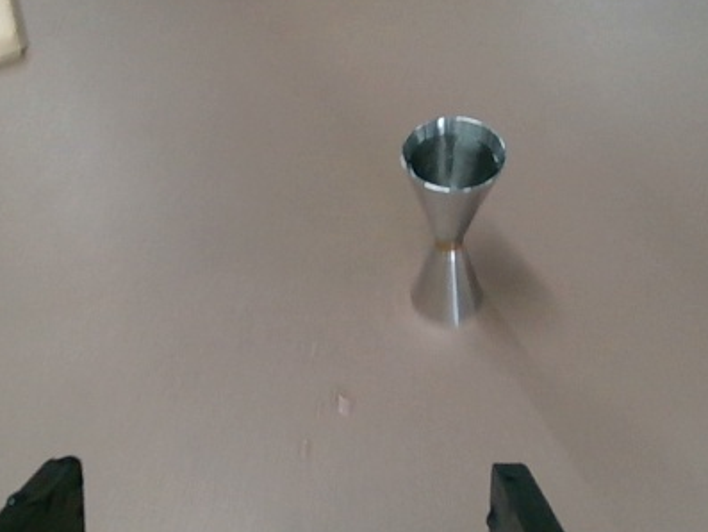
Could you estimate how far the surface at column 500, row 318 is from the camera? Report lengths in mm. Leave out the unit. 390
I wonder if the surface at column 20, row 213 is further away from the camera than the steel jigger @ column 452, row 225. yes
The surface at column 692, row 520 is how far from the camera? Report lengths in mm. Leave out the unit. 322
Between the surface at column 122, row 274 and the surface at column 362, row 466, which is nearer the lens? surface at column 362, row 466
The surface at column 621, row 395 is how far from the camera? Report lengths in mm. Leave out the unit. 358
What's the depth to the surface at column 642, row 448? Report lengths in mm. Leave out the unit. 342
